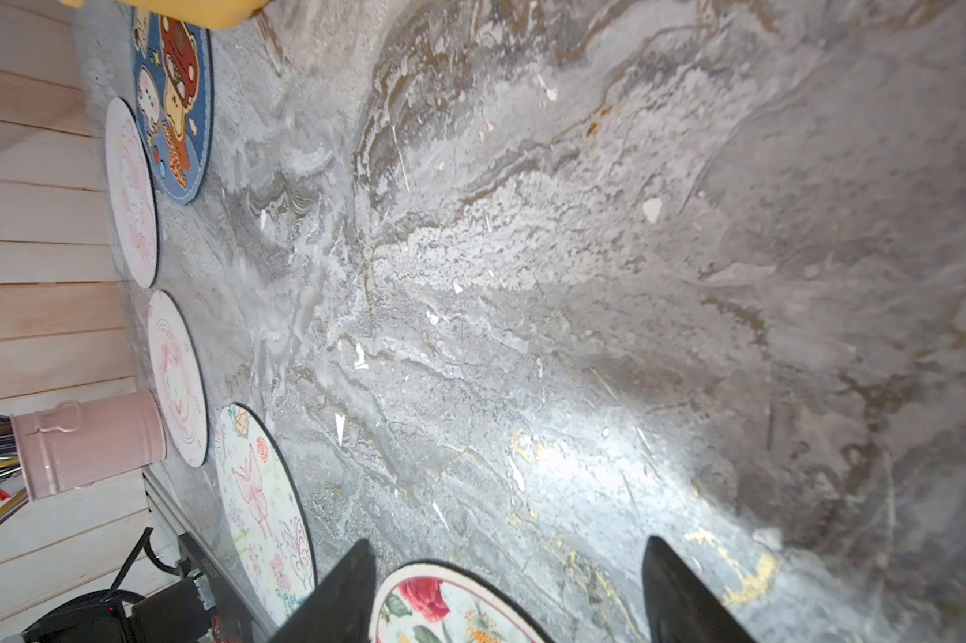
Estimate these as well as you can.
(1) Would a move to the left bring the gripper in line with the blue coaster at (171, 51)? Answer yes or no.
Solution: Yes.
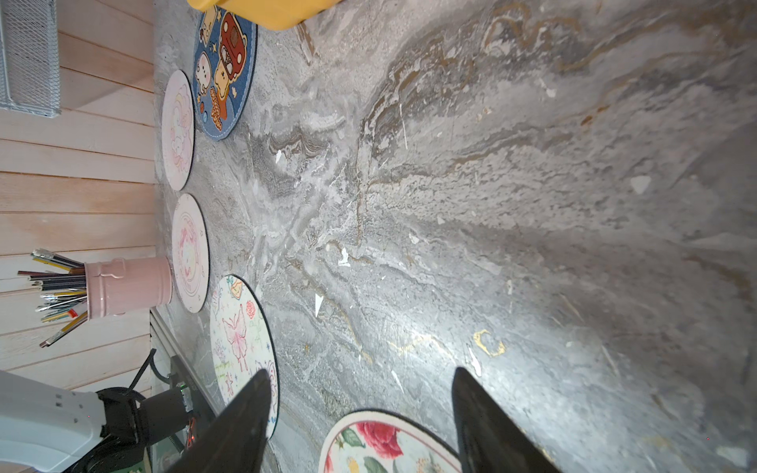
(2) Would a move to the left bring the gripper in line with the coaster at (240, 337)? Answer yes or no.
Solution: Yes.
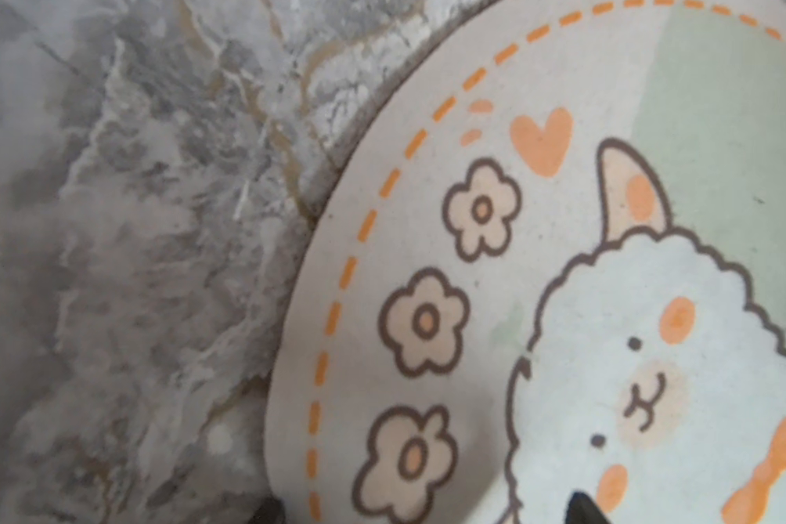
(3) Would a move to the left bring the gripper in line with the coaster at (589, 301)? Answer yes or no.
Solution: No.
